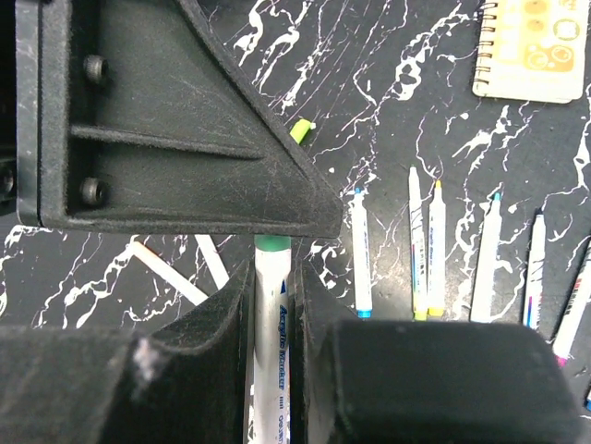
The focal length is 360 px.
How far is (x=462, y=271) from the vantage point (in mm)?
297

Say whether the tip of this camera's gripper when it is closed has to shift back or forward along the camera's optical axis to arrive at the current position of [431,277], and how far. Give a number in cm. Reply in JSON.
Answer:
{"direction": "forward", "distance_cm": 14.3}

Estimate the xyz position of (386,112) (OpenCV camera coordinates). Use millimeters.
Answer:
(83, -104, 334)

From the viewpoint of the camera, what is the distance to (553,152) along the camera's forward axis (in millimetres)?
298

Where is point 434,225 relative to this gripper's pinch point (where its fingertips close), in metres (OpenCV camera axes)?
(0.123, -0.017, 0.151)

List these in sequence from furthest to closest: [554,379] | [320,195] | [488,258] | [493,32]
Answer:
[493,32], [488,258], [320,195], [554,379]

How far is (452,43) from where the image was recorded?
13.07 inches

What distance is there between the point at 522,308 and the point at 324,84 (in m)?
0.261

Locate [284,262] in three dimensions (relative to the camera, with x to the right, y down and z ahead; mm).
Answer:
(-4, 13, 125)

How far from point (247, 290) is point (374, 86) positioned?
0.292m

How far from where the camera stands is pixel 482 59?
312 mm

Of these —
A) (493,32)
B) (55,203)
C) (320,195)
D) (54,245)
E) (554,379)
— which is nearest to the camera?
(554,379)

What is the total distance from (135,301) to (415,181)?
28.6 cm

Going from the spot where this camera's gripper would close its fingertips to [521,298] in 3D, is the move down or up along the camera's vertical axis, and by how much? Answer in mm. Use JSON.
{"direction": "down", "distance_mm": 41}

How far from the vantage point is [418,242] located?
30.0 centimetres

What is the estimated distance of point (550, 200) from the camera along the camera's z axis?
293mm

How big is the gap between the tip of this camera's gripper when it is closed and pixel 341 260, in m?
0.177

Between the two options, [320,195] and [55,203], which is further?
[320,195]

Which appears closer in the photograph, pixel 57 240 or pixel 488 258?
pixel 488 258

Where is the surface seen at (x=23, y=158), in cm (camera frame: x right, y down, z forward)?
(-6.0, -1.5, 7.9)

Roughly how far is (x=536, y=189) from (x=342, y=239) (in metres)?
0.165

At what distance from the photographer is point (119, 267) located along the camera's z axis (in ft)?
1.194

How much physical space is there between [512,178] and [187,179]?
0.294 meters

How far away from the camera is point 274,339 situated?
125 millimetres

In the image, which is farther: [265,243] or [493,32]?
[493,32]

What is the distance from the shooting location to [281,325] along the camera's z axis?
12.5 cm

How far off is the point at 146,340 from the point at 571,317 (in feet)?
1.072
